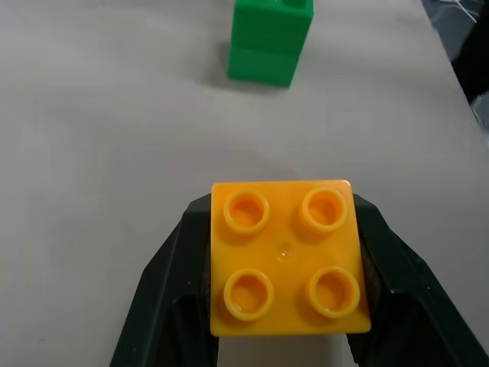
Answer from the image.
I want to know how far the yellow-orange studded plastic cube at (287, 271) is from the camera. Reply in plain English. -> From where the picture was taken, the yellow-orange studded plastic cube at (287, 271) is about 6.6 cm away.
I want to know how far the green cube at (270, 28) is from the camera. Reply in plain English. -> From where the picture was taken, the green cube at (270, 28) is about 11.9 cm away.
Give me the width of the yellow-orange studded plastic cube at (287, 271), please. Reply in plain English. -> Width-wise, the yellow-orange studded plastic cube at (287, 271) comes in at 3.3 cm.
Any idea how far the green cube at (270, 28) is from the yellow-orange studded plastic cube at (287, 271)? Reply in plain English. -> The direct distance between the green cube at (270, 28) and the yellow-orange studded plastic cube at (287, 271) works out to 9.7 cm.
